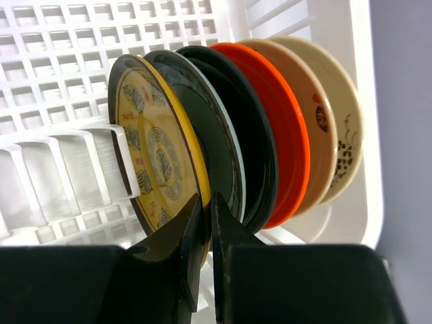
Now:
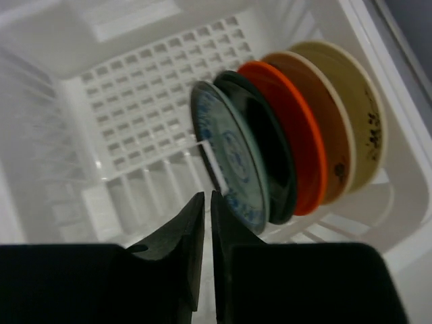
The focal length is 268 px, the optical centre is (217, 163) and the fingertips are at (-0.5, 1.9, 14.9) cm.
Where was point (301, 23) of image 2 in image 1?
[279, 13]
